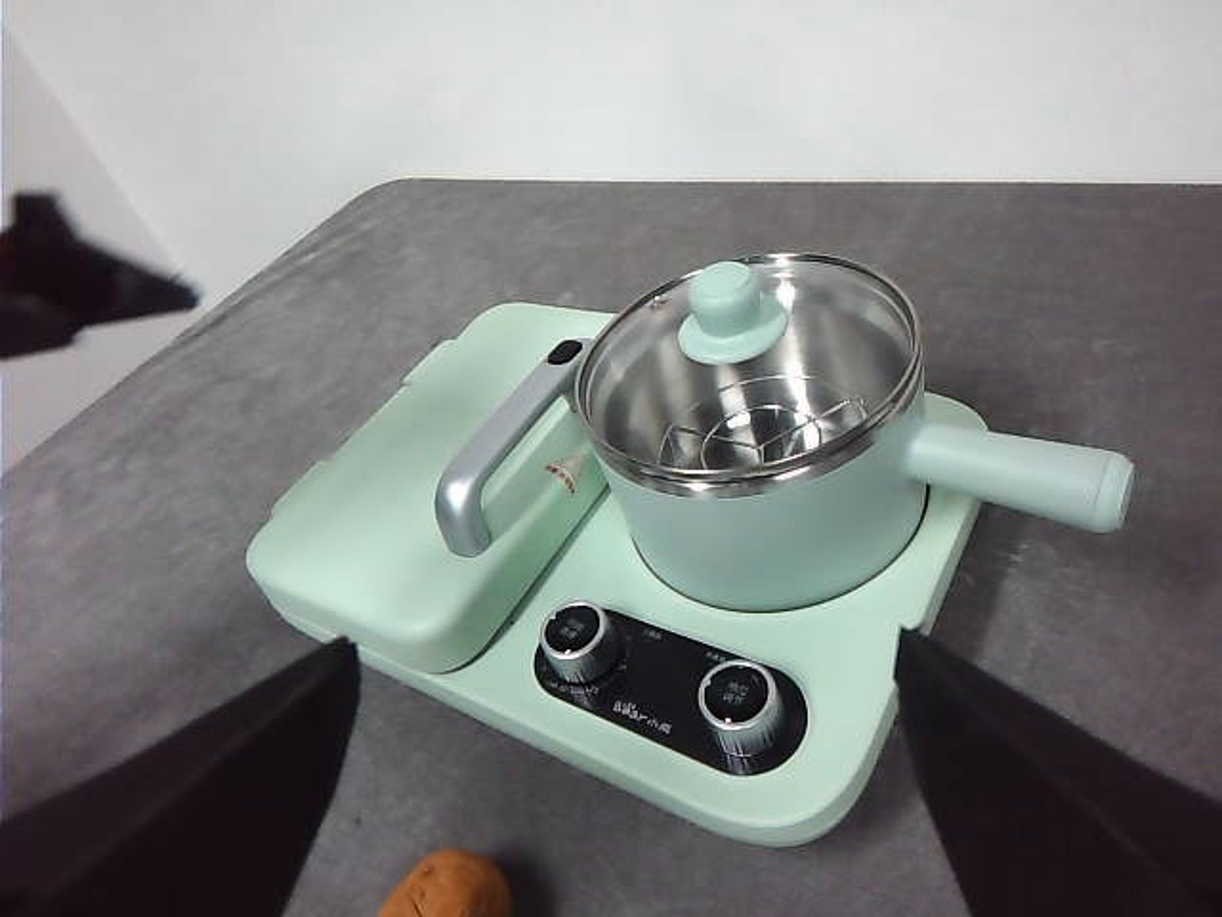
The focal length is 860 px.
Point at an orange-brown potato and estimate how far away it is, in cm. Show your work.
Pixel: (451, 883)
Edge pixels: (400, 882), (506, 882)
Apparent size = 506 − 400 = 106 px
Real size ≈ 4.5 cm
Distance from the camera = focal length × real size ÷ apparent size = 860 × 4.5 ÷ 106 = 36.5 cm
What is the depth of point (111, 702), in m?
0.551
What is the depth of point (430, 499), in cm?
47.2
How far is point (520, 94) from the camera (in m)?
0.906
